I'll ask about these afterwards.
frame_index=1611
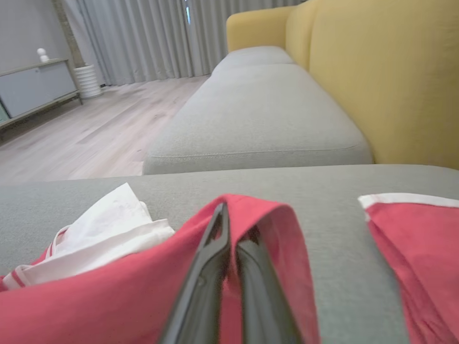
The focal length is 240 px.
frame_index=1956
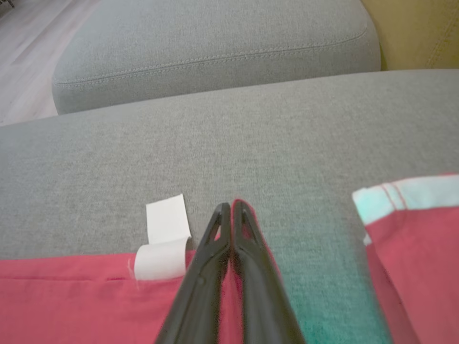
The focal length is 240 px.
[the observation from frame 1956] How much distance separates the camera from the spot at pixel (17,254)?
0.5 ft.

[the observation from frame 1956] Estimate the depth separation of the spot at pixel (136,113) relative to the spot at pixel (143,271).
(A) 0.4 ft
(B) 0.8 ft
A

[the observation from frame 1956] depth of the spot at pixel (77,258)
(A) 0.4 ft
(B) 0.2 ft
A

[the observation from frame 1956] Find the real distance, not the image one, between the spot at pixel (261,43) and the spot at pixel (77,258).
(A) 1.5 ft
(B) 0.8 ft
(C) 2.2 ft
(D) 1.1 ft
D

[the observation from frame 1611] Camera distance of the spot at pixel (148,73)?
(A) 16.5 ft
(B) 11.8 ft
B

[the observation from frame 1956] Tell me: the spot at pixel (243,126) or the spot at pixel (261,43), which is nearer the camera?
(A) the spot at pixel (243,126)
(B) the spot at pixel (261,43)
A

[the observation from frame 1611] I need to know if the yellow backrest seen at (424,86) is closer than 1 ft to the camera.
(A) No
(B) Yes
A

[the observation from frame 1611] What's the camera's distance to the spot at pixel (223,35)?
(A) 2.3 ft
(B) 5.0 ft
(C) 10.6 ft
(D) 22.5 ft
C

